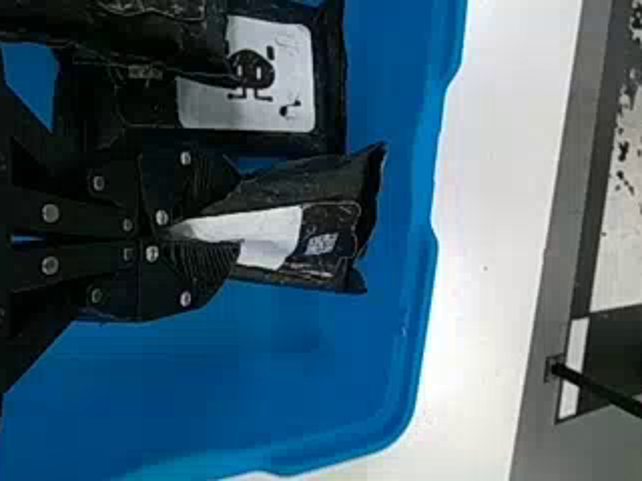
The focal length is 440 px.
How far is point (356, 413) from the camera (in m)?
0.237
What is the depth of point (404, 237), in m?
0.229
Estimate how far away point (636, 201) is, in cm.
173.9
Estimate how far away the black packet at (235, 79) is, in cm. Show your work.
True size ≈ 12.9 cm
Endpoints: (59, 79), (344, 79)
Apparent size = 344 - 59 = 285 px
Depth = focal length * true size / apparent size = 440 * 12.9 / 285 = 19.9 cm
